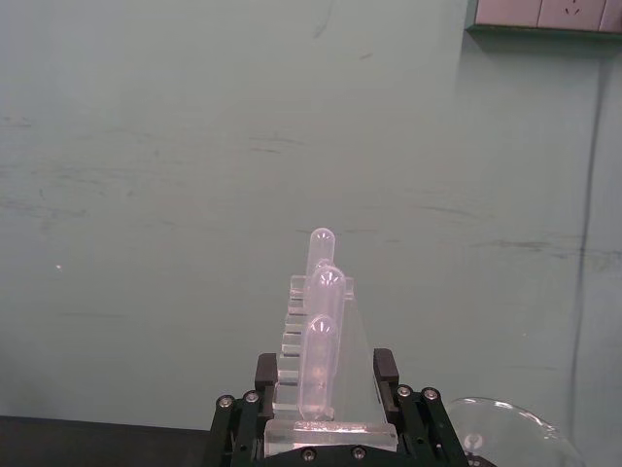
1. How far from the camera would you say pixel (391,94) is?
57.6 centimeters
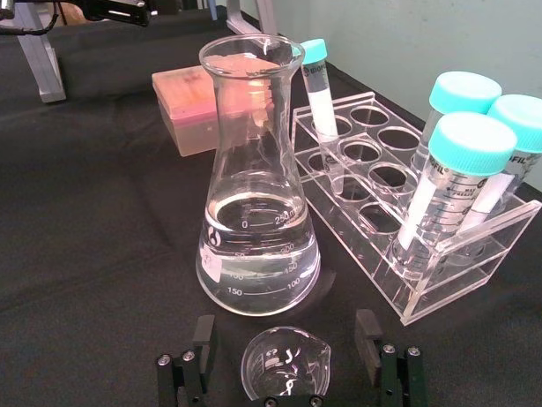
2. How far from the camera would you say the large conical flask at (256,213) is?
18.4 centimeters
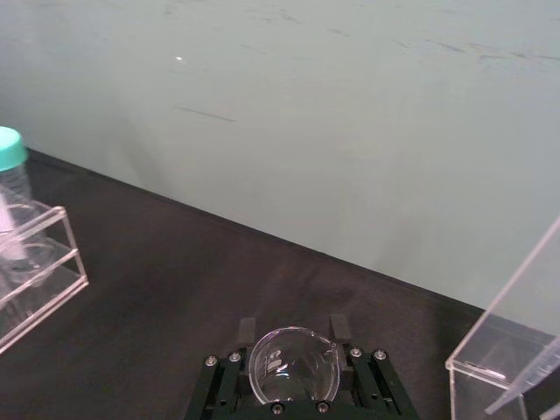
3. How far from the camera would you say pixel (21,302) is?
22.2 centimeters
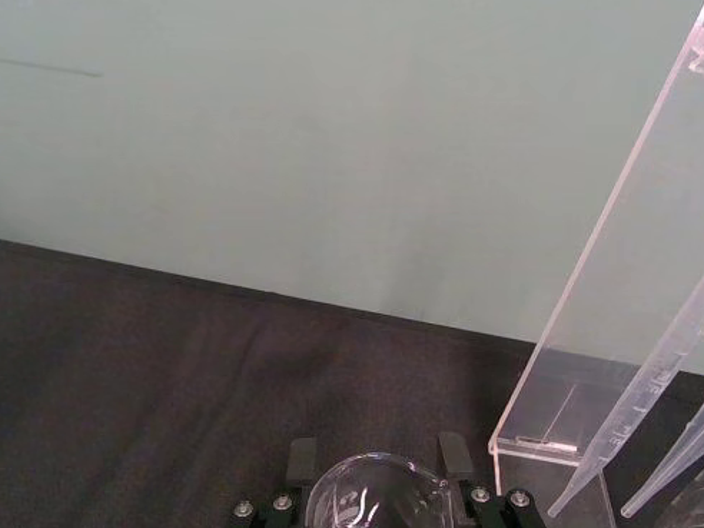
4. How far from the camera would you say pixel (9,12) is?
51.7 centimeters
